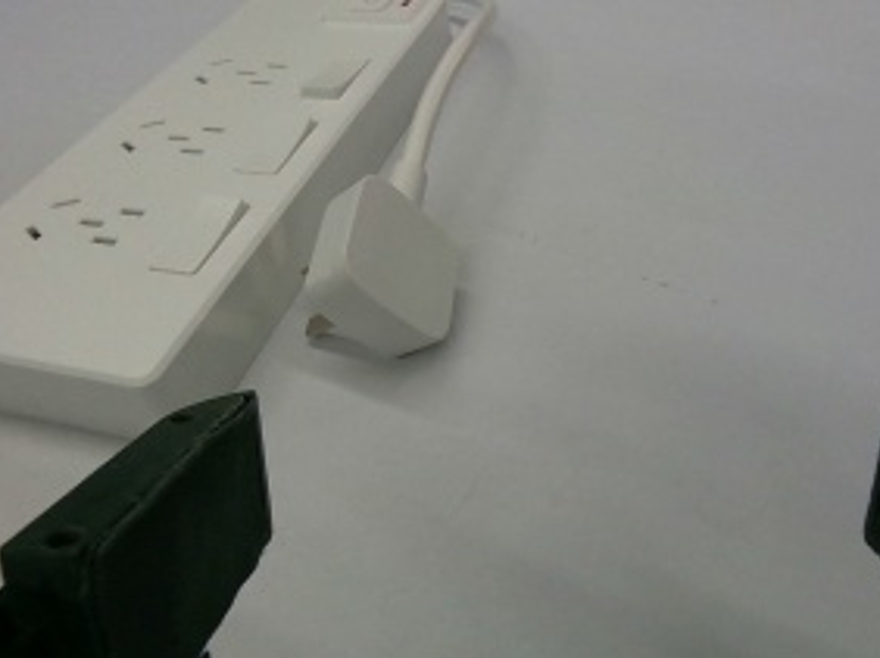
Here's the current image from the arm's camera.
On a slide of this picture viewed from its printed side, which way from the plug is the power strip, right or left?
left
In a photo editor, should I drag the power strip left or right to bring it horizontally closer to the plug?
right
